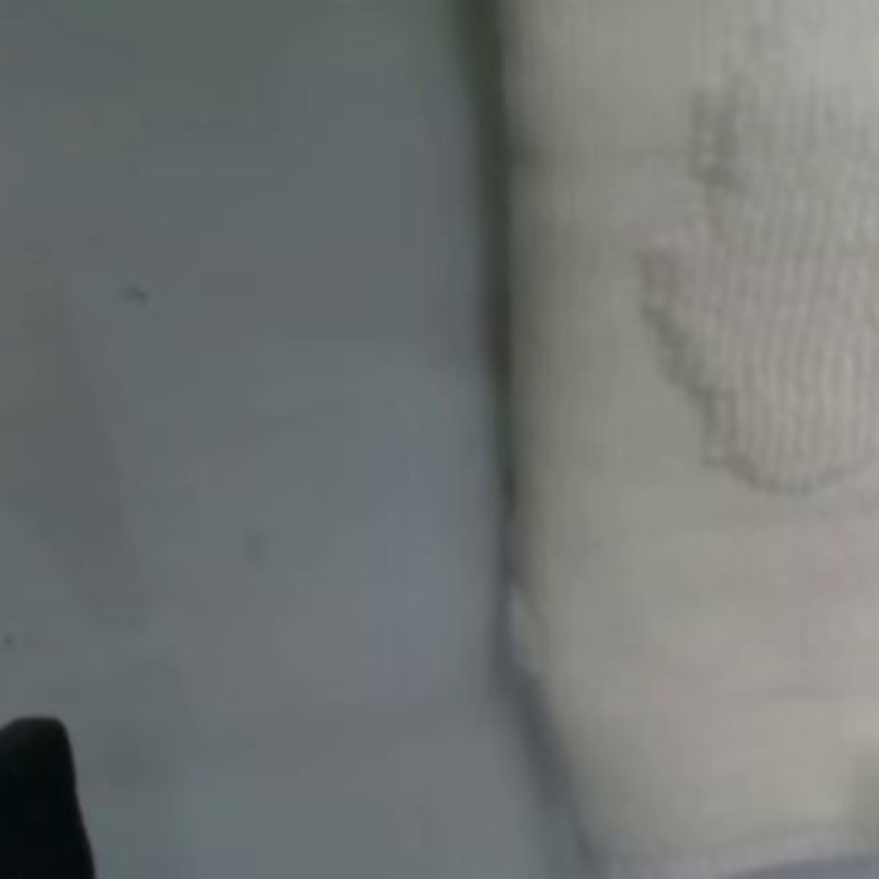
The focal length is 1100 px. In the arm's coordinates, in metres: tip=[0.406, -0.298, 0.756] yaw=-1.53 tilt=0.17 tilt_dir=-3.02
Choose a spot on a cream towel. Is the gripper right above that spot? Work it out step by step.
Cream towel: at (784, 458)
Where the gripper would land: (526, 645)
Error right in the picture ≈ 0.027 m
Error up in the picture ≈ 0.025 m
Picture right, in the arm's axes = (cos(yaw), sin(yaw)) = (cos(-1.53), sin(-1.53)) = (0.041, -0.999)
Picture up, in the arm's axes = (-sin(yaw), cos(yaw)) = (0.999, 0.041)
Move = error right * picture right + error up * picture up = 0.027 * (0.041, -0.999) + 0.025 * (0.999, 0.041) = (0.026, -0.026) m
Goal = tip + move = (0.406, -0.298) + (0.026, -0.026) = (0.432, -0.324) m
Length of the move = sqrt(0.026^2 + (-0.026)^2) = 0.037 m
Lined up (within 0.02 m)? 0.037 >= 0.02, so no
